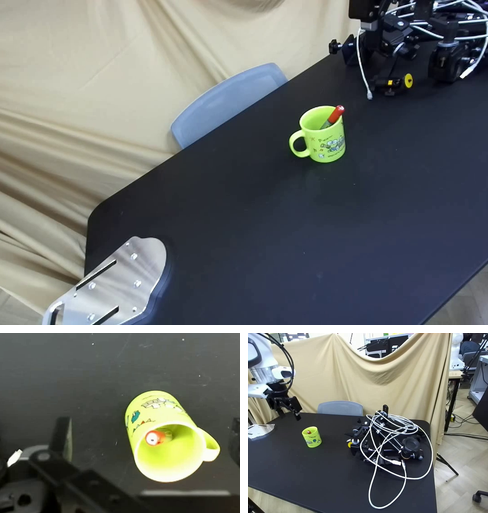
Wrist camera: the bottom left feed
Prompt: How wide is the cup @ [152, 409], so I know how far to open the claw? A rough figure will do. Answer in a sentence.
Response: That'd be about 122 millimetres.

